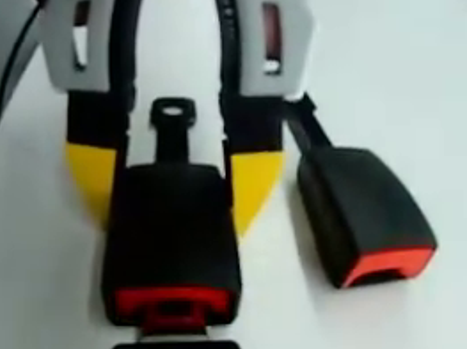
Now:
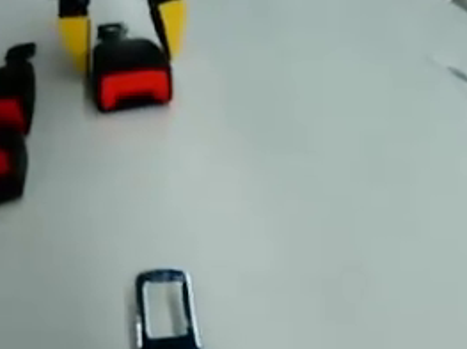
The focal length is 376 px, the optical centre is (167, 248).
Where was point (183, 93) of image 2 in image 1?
hidden
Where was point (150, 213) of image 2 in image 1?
out of view
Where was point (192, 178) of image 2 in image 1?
out of view
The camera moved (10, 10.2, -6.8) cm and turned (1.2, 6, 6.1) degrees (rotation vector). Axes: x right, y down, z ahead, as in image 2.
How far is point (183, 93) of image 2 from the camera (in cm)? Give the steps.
Same point in image 1: hidden, so can't triangulate
Depth ≈ 24.8 cm
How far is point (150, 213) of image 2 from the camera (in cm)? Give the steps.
Same point in image 1: out of view, so can't triangulate
Depth ≈ 18.5 cm
